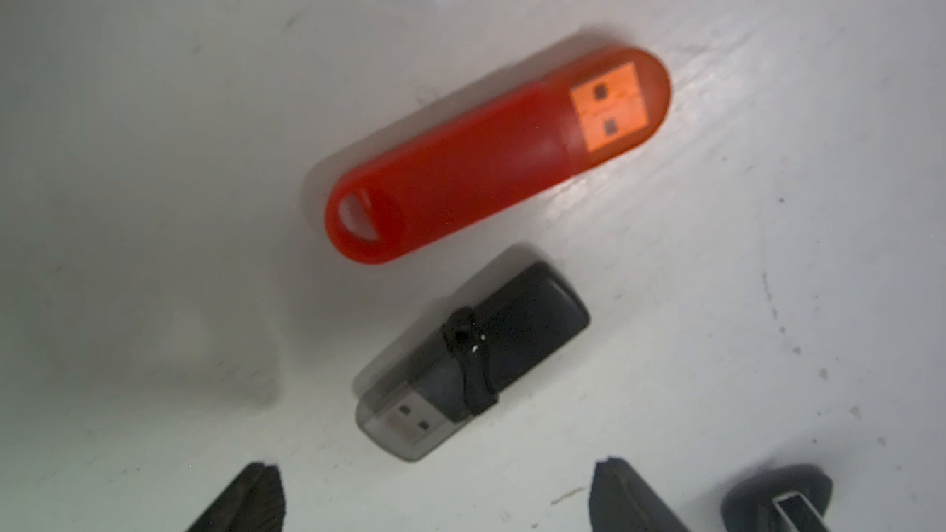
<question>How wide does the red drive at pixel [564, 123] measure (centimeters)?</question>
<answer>1.7 centimeters</answer>
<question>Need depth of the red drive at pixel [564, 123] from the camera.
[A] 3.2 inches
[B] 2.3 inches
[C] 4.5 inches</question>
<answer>[A] 3.2 inches</answer>
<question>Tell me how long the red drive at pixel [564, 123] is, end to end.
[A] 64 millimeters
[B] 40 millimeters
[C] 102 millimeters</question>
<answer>[A] 64 millimeters</answer>
